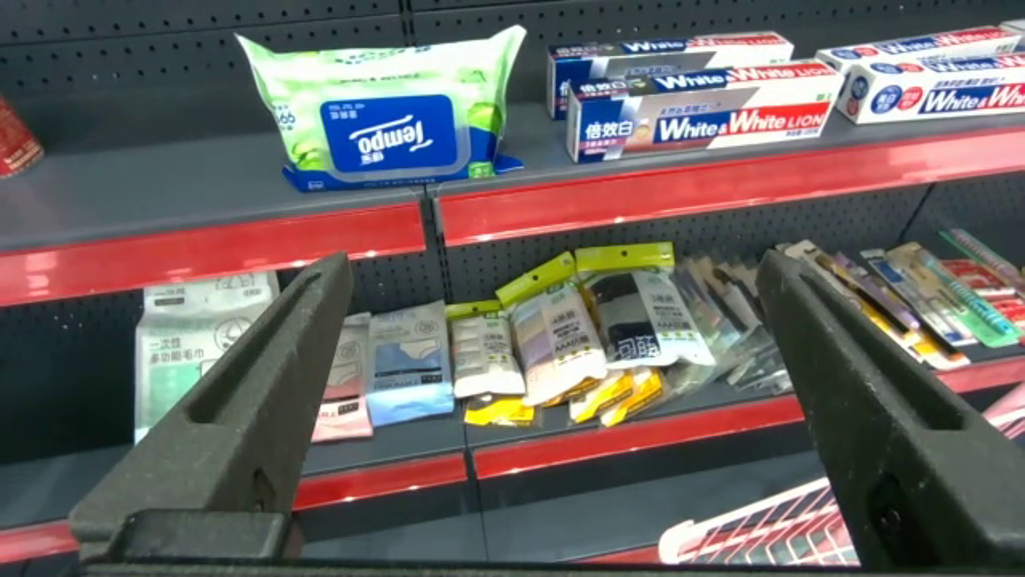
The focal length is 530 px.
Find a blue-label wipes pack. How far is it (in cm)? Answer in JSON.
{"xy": [410, 377], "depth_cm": 75.7}
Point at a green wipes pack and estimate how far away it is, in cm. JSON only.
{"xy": [389, 112], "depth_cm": 39.0}
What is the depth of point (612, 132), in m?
0.433
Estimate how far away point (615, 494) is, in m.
1.037
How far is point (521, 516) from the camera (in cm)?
102.0
